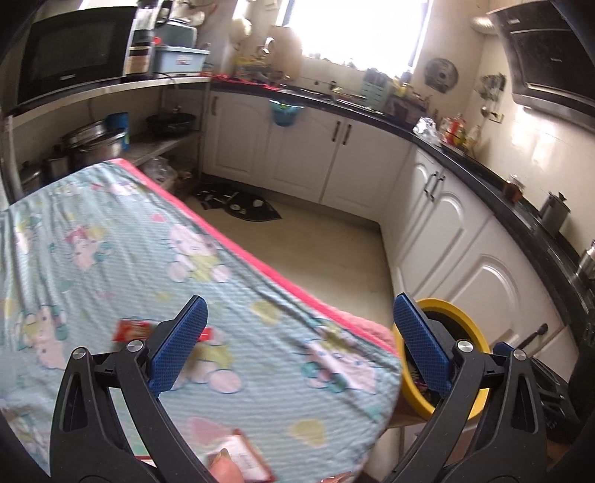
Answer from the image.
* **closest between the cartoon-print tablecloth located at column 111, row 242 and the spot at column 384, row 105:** cartoon-print tablecloth located at column 111, row 242
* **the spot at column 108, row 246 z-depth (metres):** 0.25
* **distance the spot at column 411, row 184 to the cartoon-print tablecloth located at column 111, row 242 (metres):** 1.25
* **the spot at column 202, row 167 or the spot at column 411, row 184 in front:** spot at column 411, row 184
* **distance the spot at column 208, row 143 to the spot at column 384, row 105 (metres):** 1.32
